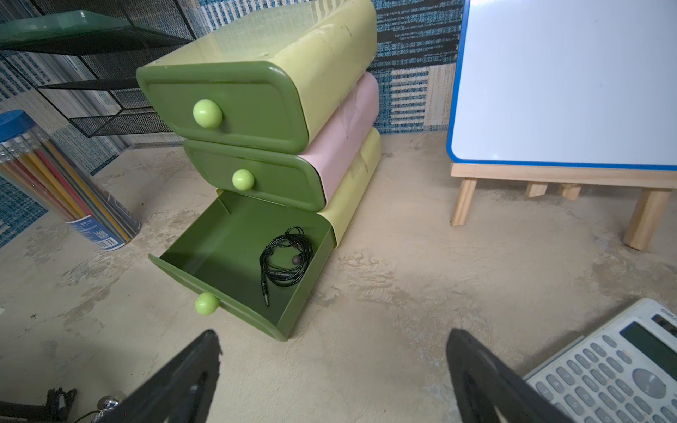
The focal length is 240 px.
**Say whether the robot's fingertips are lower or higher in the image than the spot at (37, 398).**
higher

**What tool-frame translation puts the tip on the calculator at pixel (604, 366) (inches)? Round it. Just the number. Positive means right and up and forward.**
+9, -4, +2

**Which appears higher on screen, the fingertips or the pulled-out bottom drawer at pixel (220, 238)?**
the pulled-out bottom drawer at pixel (220, 238)

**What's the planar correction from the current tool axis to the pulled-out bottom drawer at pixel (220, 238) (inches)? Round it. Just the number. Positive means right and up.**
-7, -5

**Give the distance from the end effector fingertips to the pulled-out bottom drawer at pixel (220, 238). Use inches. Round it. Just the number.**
13

